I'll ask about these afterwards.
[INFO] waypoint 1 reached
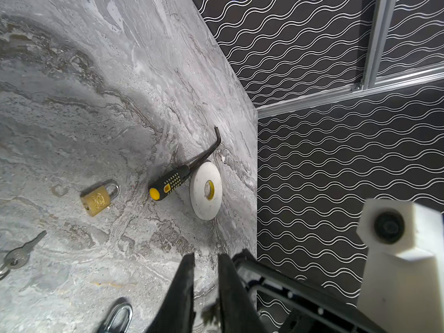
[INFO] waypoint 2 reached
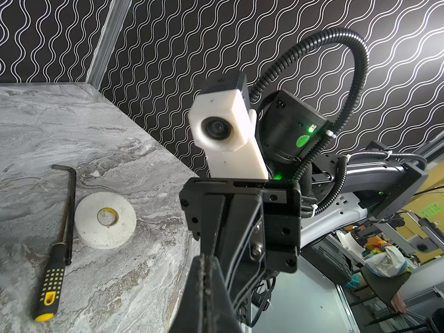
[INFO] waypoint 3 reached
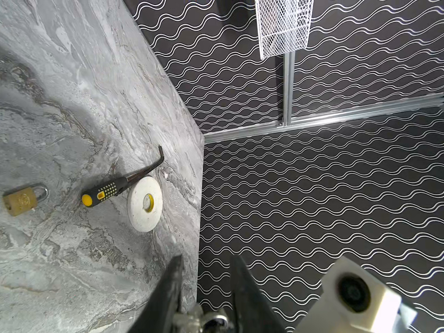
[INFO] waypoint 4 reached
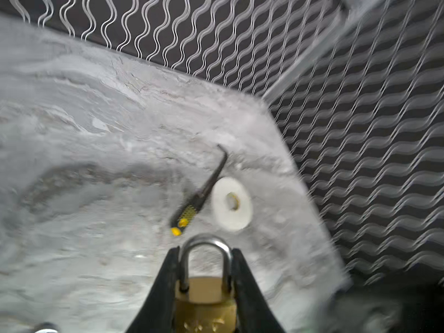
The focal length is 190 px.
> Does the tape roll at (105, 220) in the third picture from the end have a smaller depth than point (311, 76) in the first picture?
yes
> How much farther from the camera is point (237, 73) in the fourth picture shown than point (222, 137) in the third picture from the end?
57.8 cm
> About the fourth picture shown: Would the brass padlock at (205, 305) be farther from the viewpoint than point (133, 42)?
no
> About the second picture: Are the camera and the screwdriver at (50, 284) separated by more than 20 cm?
yes
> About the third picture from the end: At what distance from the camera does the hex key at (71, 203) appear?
around 34.6 cm
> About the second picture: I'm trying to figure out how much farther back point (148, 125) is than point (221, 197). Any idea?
around 58.7 cm
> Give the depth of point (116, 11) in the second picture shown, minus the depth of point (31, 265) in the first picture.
41.7 cm
